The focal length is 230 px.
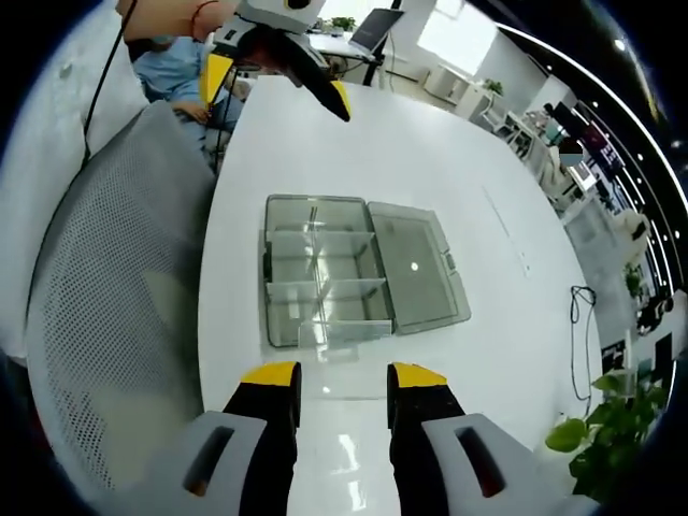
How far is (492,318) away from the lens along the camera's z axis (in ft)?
0.975

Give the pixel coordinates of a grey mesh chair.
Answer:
(108, 290)

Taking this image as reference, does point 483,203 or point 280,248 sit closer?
point 280,248

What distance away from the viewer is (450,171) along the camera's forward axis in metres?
0.459

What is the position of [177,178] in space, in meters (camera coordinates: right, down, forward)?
(-0.210, -0.105, 0.215)

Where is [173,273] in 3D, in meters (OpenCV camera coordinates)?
(-0.197, 0.013, 0.208)

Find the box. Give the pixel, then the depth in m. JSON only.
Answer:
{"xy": [344, 269], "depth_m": 0.269}

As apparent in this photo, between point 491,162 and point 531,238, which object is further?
point 491,162

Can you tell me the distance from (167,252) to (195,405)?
17.2 centimetres

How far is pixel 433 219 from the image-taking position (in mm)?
309

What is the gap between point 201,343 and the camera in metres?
0.188

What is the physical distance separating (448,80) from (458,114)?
43.09 inches

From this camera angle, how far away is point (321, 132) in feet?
1.307

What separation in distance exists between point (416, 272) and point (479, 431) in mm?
230

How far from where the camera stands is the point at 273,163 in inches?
12.80

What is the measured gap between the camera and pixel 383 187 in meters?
0.360

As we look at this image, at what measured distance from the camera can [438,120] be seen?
624mm

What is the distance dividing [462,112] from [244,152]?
13.263 feet

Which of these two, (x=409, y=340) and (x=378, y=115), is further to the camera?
(x=378, y=115)
